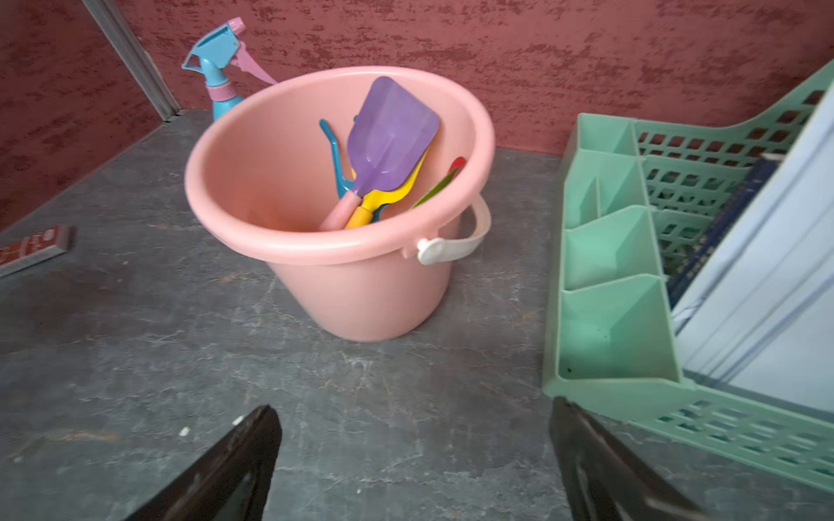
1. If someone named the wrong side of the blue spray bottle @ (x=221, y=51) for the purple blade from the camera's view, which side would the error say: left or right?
left
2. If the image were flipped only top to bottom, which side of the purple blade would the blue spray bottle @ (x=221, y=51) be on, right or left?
left
